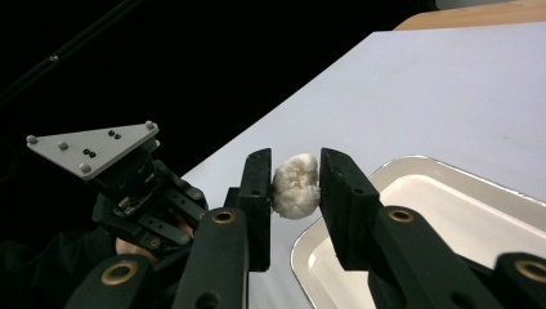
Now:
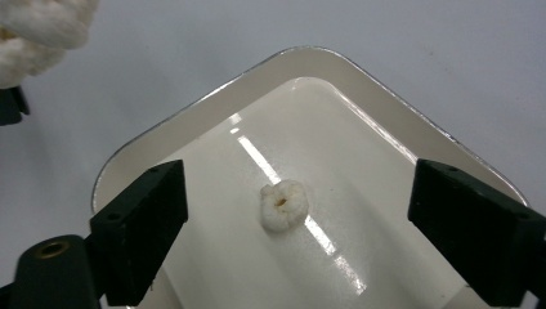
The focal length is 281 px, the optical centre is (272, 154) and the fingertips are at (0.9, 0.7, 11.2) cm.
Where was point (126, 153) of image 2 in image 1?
[305, 235]
